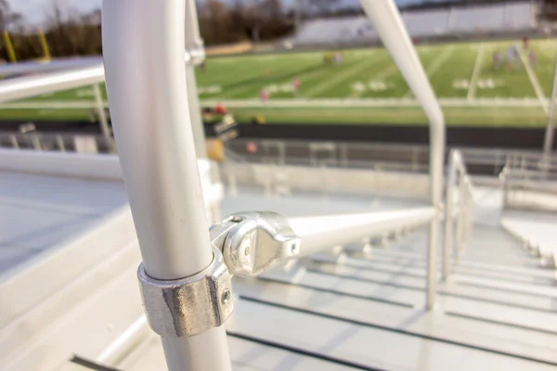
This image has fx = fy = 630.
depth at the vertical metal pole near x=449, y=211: 11.5 feet
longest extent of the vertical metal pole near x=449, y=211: 2.5 feet
